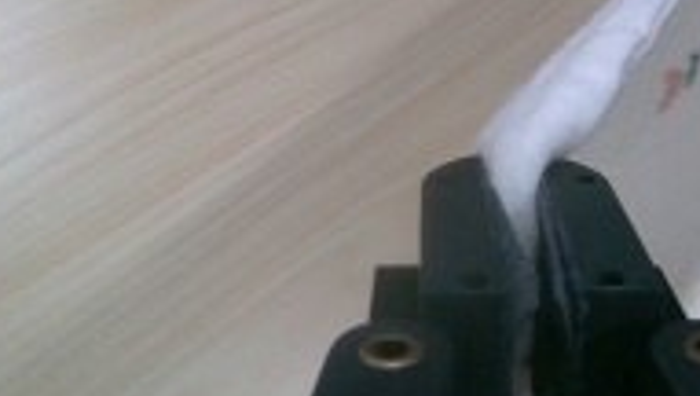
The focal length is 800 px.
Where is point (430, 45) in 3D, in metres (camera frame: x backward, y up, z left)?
(-0.360, 0.070, -0.038)

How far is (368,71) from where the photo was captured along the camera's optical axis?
0.343 meters

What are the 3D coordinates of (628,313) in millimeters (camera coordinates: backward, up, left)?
(-73, -11, -26)

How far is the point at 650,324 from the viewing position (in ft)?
0.239

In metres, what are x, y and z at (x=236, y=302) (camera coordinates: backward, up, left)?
(-0.259, -0.033, 0.035)

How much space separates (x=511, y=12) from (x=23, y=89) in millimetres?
221

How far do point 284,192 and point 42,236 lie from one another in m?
0.080

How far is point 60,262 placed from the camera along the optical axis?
26.2 centimetres

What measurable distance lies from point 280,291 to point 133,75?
0.118 m

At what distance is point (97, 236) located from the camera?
271 millimetres

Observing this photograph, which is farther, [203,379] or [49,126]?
[49,126]

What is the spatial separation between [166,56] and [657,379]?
29.5 cm

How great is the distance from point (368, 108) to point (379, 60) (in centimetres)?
3.2

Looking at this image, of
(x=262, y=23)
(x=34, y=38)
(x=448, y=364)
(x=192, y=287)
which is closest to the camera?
(x=448, y=364)

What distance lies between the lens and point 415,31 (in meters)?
0.365

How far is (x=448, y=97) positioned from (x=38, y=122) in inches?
6.31

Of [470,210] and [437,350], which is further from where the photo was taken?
[470,210]

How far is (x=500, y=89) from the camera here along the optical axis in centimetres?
34.5

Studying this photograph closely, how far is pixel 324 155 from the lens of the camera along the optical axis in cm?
30.7

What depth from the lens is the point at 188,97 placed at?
31.9cm

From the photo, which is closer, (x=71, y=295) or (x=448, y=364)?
(x=448, y=364)

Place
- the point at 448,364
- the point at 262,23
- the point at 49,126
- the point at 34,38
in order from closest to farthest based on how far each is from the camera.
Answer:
1. the point at 448,364
2. the point at 49,126
3. the point at 34,38
4. the point at 262,23

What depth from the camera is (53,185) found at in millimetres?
283
